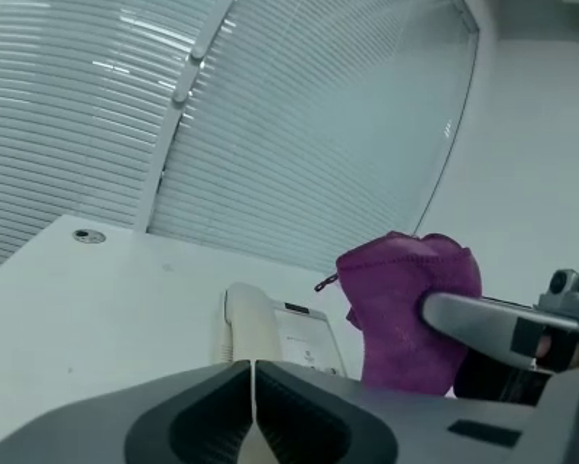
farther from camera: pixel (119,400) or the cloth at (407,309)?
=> The cloth at (407,309).
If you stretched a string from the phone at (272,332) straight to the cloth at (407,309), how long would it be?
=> 12.6 centimetres.
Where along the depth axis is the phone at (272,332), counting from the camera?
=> 20.2 centimetres.
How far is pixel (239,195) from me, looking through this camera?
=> 59.0 centimetres.
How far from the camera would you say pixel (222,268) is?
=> 48.7 centimetres.
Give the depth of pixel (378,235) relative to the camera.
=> 90.7 centimetres.
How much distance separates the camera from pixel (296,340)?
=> 24.1 centimetres.
